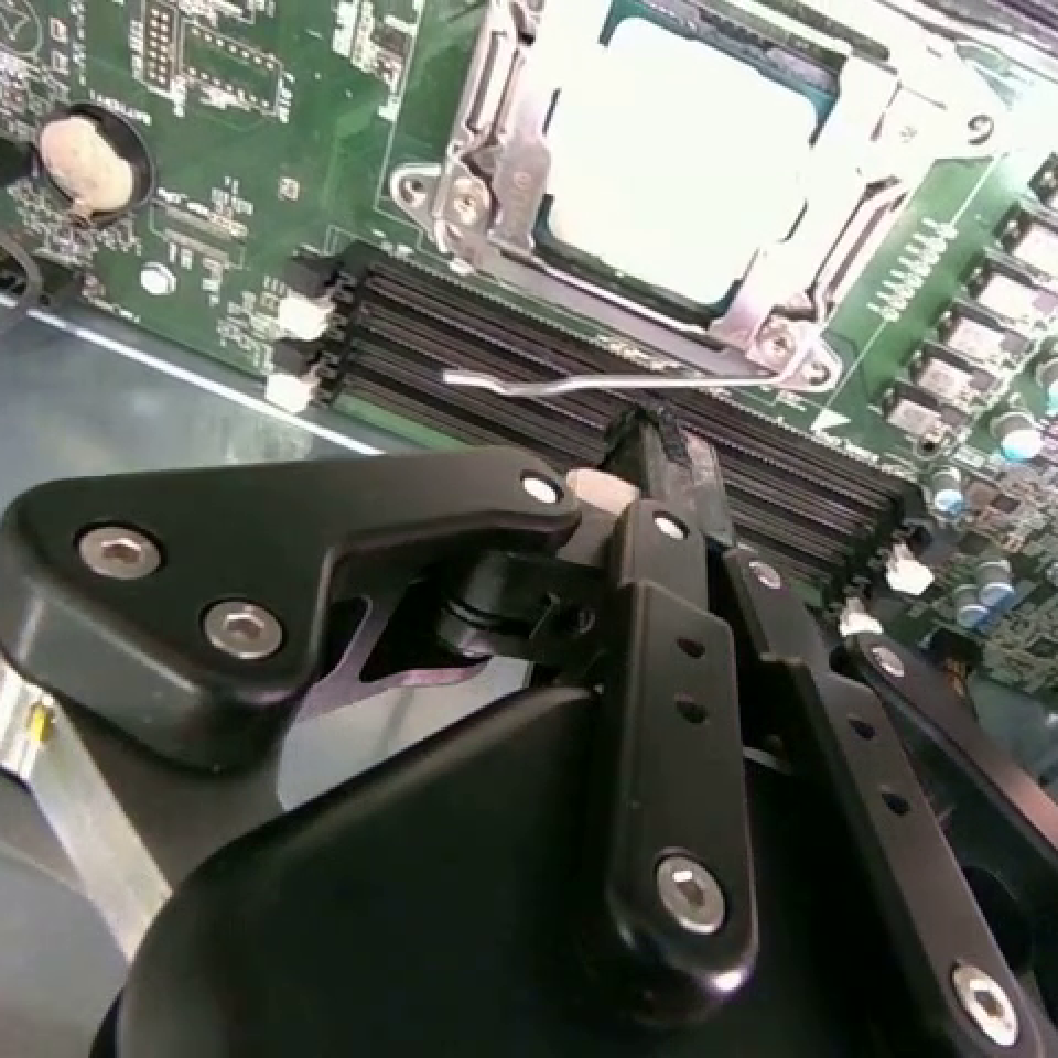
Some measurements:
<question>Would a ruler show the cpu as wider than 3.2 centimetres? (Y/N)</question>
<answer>Y</answer>
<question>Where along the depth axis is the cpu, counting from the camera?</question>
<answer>The depth is 16.1 centimetres.</answer>
